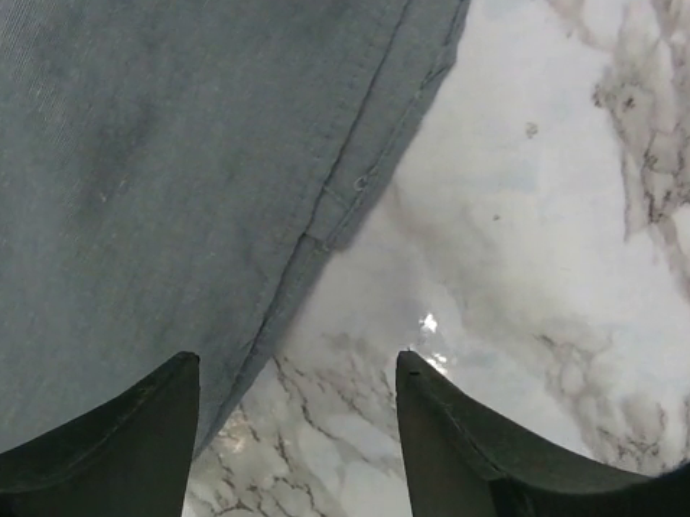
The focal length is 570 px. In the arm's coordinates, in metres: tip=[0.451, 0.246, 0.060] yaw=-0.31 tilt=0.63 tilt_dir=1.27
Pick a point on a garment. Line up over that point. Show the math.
Garment: at (44, 226)
Where the gripper would land: (300, 321)
Error right in the image ≈ -0.077 m
Error up in the image ≈ 0.034 m
Image right, in the arm's axes = (cos(yaw), sin(yaw)) = (cos(-0.31), sin(-0.31)) = (0.952, -0.305)
Image up, in the arm's axes = (-sin(yaw), cos(yaw)) = (0.305, 0.952)
Move = error right × image right + error up × image up = -0.077 × (0.952, -0.305) + 0.034 × (0.305, 0.952) = (-0.063, 0.056) m
Goal = tip + move = (0.451, 0.246) + (-0.063, 0.056) = (0.388, 0.302) m
Distance to move = √((-0.063)² + 0.056²) = 0.084 m
Lined up to begin with (within 0.02 m)? 0.084 ≥ 0.02, so no
